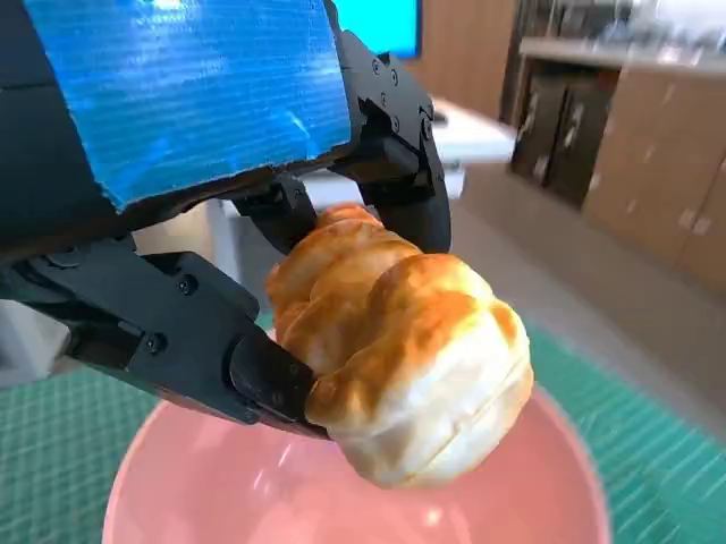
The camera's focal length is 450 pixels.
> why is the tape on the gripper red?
It's blue, not red
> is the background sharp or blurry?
Blurry
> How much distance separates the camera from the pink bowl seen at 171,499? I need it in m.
Estimated at 0.184 metres.
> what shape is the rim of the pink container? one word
Round
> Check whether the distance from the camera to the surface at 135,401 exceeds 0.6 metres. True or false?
false
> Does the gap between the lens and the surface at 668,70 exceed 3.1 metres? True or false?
false
